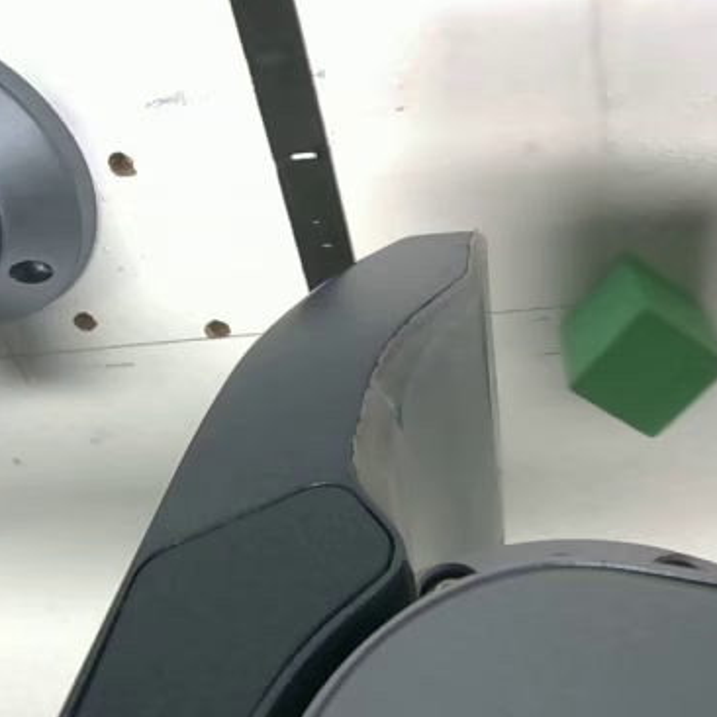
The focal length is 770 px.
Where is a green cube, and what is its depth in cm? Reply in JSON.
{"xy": [645, 353], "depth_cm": 25.0}
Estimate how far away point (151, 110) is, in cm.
25.0
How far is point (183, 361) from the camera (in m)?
0.302
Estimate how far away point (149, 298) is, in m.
0.287
